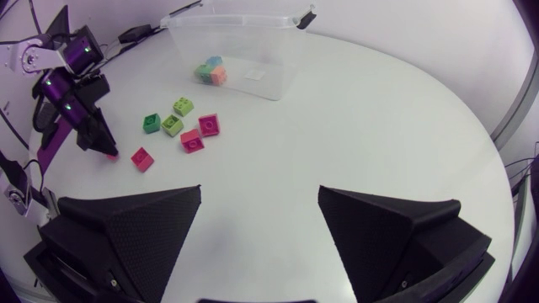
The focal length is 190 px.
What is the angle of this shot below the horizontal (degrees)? 56
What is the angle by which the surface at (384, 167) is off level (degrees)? 0
